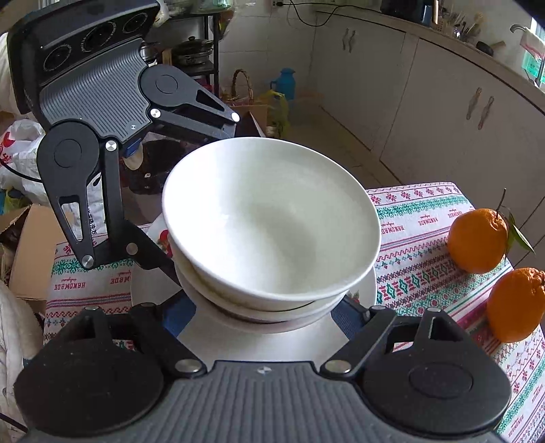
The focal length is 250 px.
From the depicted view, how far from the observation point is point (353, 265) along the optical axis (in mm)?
111

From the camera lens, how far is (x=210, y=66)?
1.116 meters

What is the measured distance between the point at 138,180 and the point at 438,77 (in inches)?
46.94

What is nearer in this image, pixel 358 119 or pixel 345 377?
pixel 345 377

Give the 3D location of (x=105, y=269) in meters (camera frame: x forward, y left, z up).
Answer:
(0.216, 0.158, -0.035)

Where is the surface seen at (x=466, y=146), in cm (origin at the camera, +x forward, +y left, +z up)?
(67.3, -75.4, 32.6)

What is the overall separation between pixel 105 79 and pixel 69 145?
0.052m

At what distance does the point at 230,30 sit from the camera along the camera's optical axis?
116.5 cm

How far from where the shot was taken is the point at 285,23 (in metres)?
1.184

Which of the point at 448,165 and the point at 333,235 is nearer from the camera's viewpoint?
the point at 333,235

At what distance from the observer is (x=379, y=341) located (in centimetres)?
6.9

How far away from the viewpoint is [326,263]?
0.427 feet

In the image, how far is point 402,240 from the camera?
26.4cm

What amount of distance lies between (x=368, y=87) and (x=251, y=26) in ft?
2.664

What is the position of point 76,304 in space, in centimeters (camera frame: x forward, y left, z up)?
(18.8, 18.0, -6.7)

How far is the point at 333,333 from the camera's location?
0.170 meters

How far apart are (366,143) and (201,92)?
1.299m

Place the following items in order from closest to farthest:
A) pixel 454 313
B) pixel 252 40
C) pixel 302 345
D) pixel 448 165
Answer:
pixel 302 345, pixel 454 313, pixel 448 165, pixel 252 40

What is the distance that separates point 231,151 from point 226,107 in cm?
7.5

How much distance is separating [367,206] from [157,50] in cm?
133.2

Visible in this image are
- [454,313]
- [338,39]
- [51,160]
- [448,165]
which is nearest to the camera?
[51,160]

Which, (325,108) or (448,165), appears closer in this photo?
(448,165)

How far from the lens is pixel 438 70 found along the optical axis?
2.138ft
